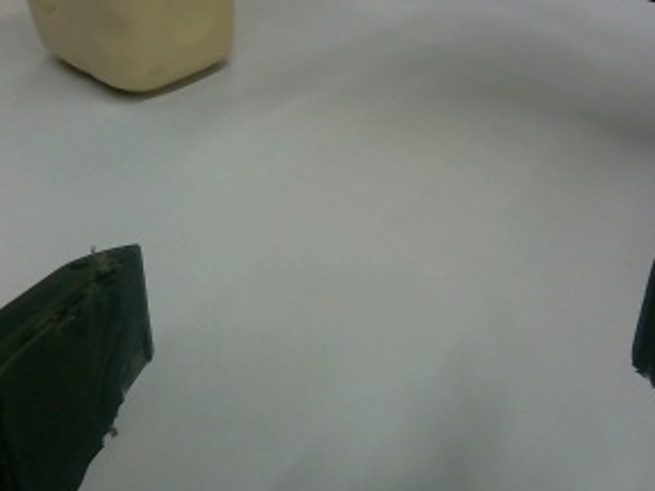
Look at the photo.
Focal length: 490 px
> Camera-to-pixel (x=576, y=298) range?
a. 19.1 cm
b. 9.9 cm
a. 19.1 cm
> How far back from the lens is pixel (x=321, y=73)?
a. 47.4 cm
b. 29.4 cm
b. 29.4 cm
> Which object, pixel (x=303, y=146) or pixel (x=62, y=333), has more distance to the camera?
a. pixel (x=303, y=146)
b. pixel (x=62, y=333)
a. pixel (x=303, y=146)
> what depth is pixel (x=544, y=192) at
a. 44.0 cm
b. 81.4 cm
c. 23.8 cm
d. 150.5 cm
c. 23.8 cm
